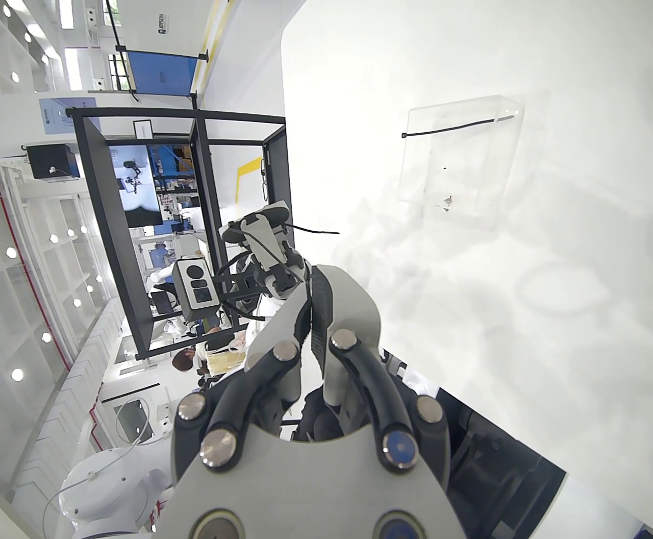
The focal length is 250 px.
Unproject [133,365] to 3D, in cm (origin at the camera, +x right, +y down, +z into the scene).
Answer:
(-317.6, 169.1, 419.1)

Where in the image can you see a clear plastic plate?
[459,174]

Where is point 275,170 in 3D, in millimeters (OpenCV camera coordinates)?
(-177, -415, 1047)

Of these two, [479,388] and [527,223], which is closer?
[527,223]

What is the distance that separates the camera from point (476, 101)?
0.224 m

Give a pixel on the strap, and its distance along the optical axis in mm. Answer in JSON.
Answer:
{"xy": [316, 230], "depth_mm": 549}

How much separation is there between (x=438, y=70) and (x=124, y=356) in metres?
5.702

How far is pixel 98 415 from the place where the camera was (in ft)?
12.021

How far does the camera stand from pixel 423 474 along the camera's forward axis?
0.053m

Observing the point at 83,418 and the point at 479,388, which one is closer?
the point at 479,388

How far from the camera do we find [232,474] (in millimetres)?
53

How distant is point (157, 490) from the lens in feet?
1.278

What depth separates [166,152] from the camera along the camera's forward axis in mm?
3483

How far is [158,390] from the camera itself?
4153 mm

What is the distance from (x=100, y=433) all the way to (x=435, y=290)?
5461mm

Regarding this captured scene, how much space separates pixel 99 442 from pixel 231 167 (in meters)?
4.572

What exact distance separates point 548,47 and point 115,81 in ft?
16.191

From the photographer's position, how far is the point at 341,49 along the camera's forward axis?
36.4 centimetres

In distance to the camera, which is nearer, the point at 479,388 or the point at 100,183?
the point at 479,388
